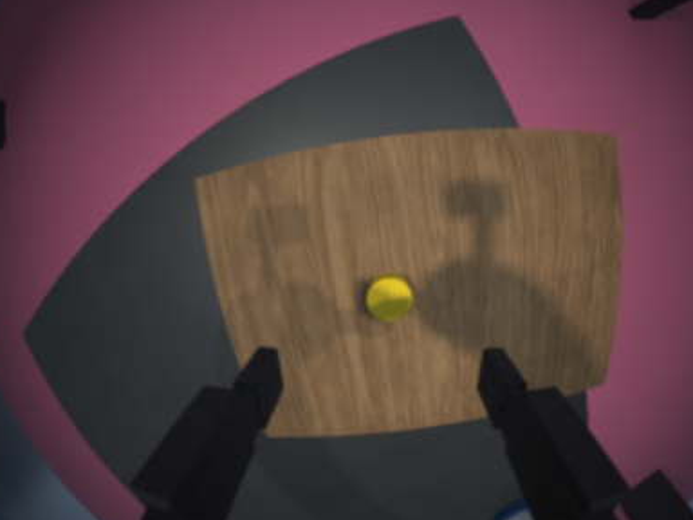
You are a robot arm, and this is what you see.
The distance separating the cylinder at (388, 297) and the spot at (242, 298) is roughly fourteen centimetres.
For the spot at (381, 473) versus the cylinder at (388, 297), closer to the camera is the cylinder at (388, 297).
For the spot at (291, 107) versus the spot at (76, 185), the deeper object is the spot at (76, 185).
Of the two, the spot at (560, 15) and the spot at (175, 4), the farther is the spot at (175, 4).
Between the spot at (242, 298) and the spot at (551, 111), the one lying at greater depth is the spot at (551, 111).
